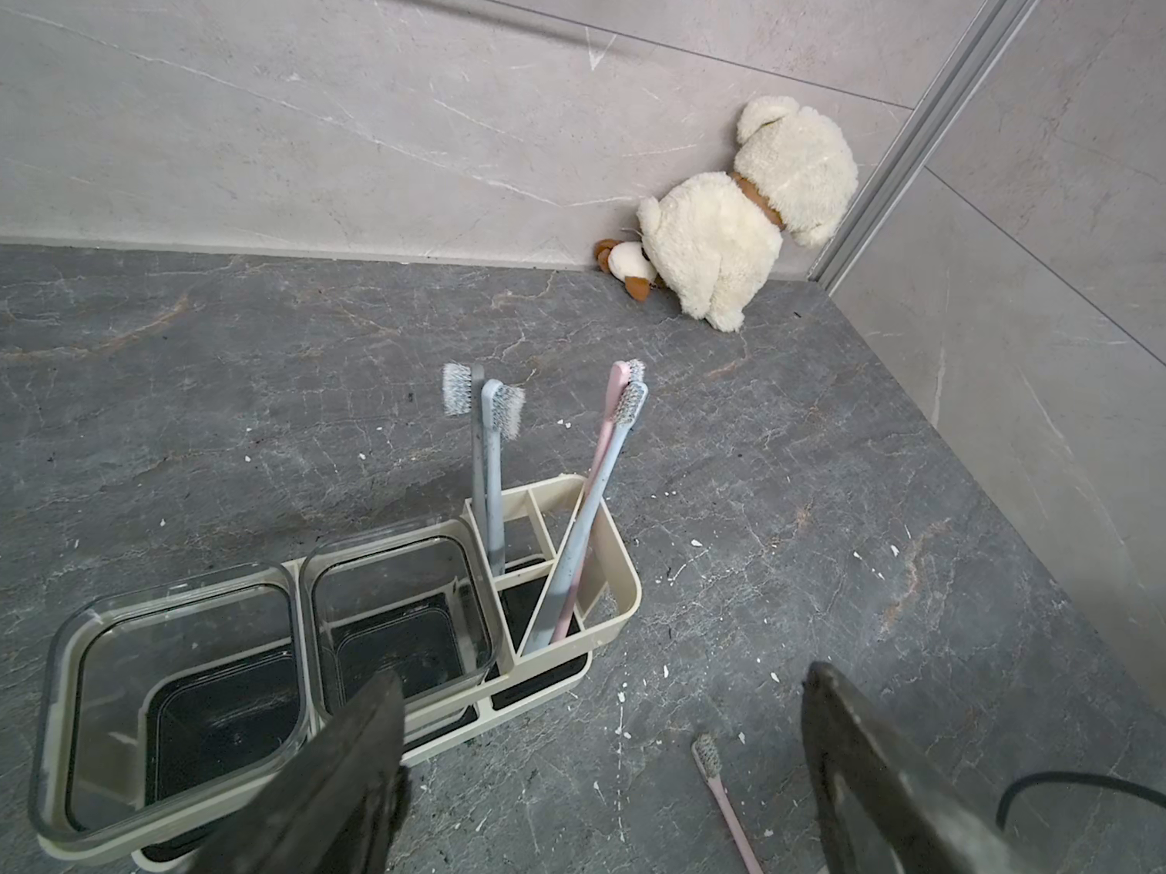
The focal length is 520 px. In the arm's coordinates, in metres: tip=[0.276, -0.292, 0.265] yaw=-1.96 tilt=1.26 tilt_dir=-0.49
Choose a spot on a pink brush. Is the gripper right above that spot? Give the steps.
Pink brush: at (624, 374)
Spot straight below the gripper: (459, 866)
Offset right in the image ≈ 0.030 m
Offset up in the image ≈ 0.165 m
Image right, in the arm's axes = (cos(yaw), sin(yaw)) = (cos(-1.96), sin(-1.96)) = (-0.379, -0.925)
Image up, in the arm's axes = (-sin(yaw), cos(yaw)) = (0.925, -0.379)
Move = offset right · image right + offset up · image up = 0.030 · (-0.379, -0.925) + 0.165 · (0.925, -0.379) = (0.141, -0.090) m
Target = tip + move = (0.276, -0.292) + (0.141, -0.090) = (0.417, -0.382) m
Distance to move = √(0.141² + (-0.090)²) = 0.167 m
Lined up (within 0.02 m)? 0.167 ≥ 0.02, so no
